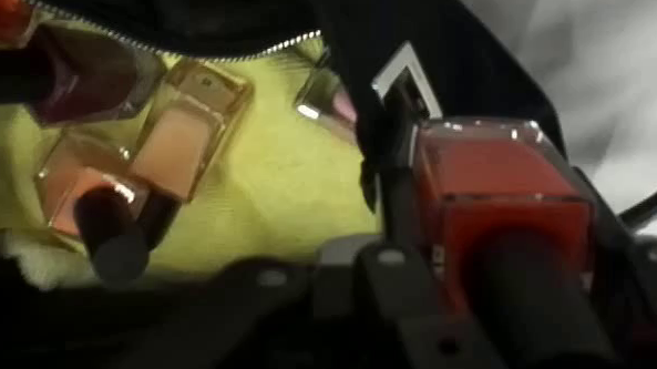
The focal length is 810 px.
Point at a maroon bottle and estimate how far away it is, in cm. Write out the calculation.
Pixel: (78, 75)
Edges: (33, 115), (47, 26)
Span in pixels = sqrt((47 - 33)**2 + (115 - 26)**2) = 90 px
True span ~ 2.9 cm
Distance = focal length * true span / span in pixels = 810 * 2.9 / 90 = 26.1 cm
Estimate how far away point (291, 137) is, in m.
0.28
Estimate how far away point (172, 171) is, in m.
0.28
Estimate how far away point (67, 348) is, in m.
0.28
